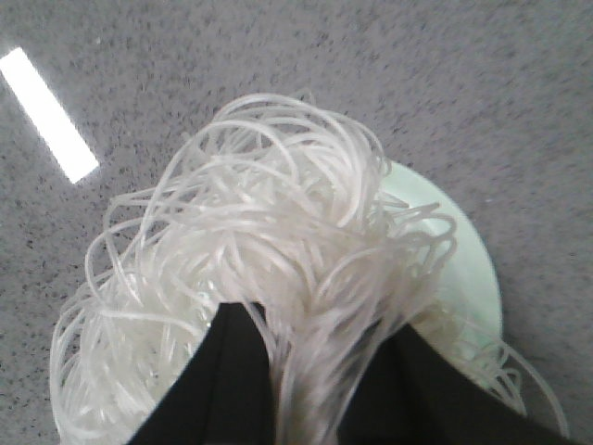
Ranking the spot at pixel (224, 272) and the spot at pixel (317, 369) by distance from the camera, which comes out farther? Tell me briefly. I'd go with the spot at pixel (224, 272).
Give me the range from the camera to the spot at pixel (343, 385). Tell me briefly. That's 9.6 centimetres.
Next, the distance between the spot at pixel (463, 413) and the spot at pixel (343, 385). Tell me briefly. About 3.0 centimetres, straight-line.
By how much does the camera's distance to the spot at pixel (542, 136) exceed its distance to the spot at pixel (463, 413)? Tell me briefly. Roughly 22.3 centimetres farther from the camera.
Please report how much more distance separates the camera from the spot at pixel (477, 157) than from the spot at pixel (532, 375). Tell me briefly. The gap is 4.9 centimetres.
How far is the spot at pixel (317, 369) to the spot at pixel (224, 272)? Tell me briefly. It's about 4.4 centimetres.
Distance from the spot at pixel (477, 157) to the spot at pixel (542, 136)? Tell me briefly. About 4.3 centimetres, straight-line.
